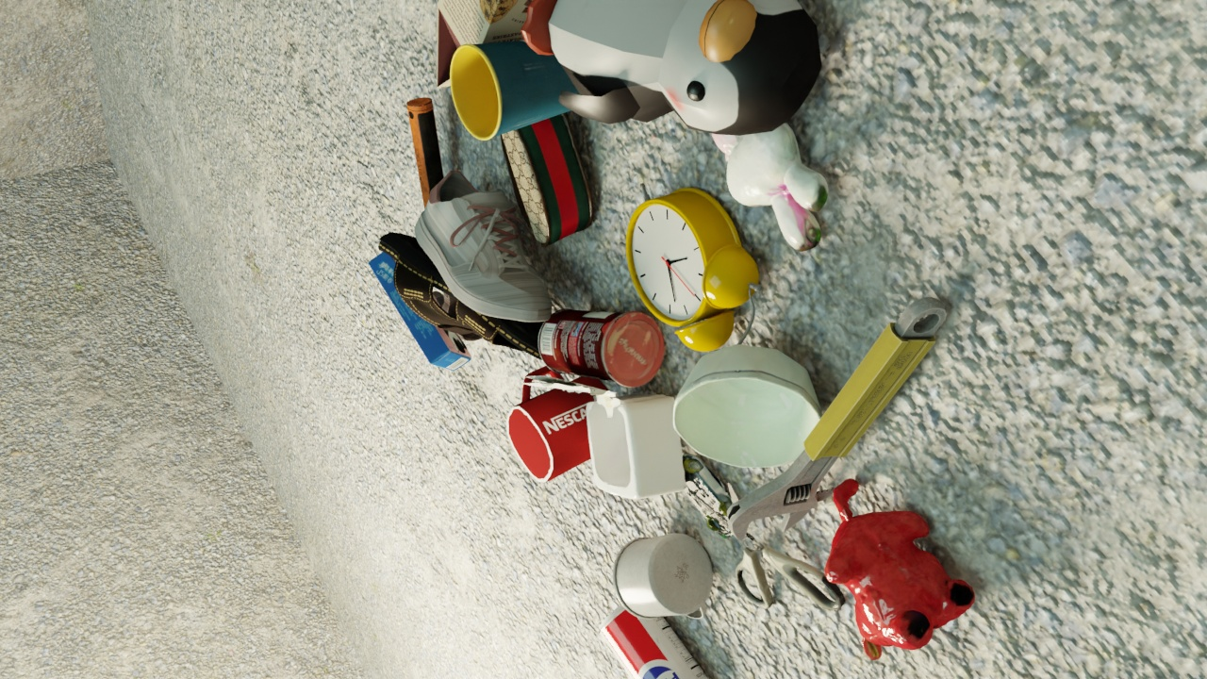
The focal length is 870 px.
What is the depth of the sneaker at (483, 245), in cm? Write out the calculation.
Opposite edges: (449, 172), (545, 321)
True size across the line of sight ~ 18.6 cm
Size in pixels = sqrt((545 - 449)**2 + (321 - 172)**2) = 177 px
Distance from the camera = focal length * true size / size in pixels = 870 * 18.6 / 177 = 91.4 cm
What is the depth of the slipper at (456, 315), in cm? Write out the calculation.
Opposite edges: (379, 246), (539, 356)
True size across the line of sight ~ 21.9 cm
Size in pixels = sqrt((539 - 379)**2 + (356 - 246)**2) = 194 px
Distance from the camera = focal length * true size / size in pixels = 870 * 21.9 / 194 = 98.2 cm
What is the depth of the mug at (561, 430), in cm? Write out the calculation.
Opposite edges: (545, 367), (545, 481)
True size across the line of sight ~ 12.5 cm
Size in pixels = 481 - 367 = 114 px
Distance from the camera = focal length * true size / size in pixels = 870 * 12.5 / 114 = 95.4 cm
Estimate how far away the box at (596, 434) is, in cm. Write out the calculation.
Opposite edges: (508, 418), (683, 453)
True size across the line of sight ~ 17.1 cm
Size in pixels = sqrt((683 - 508)**2 + (453 - 418)**2) = 178 px
Distance from the camera = focal length * true size / size in pixels = 870 * 17.1 / 178 = 83.6 cm
